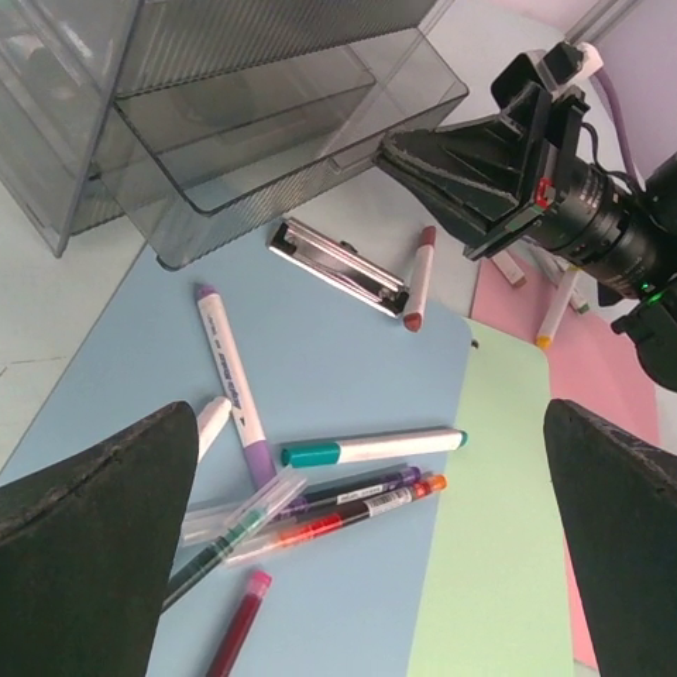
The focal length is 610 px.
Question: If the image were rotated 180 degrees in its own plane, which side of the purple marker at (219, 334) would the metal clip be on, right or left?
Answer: left

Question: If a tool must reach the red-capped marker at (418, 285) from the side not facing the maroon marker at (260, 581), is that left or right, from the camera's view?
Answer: right

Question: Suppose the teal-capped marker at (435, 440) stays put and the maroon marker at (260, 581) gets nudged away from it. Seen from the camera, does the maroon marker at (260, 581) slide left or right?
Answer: left

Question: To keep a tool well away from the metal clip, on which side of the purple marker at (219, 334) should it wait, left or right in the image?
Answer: left

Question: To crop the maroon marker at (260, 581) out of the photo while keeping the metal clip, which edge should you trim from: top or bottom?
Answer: bottom

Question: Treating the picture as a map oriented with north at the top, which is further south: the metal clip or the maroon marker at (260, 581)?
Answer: the maroon marker

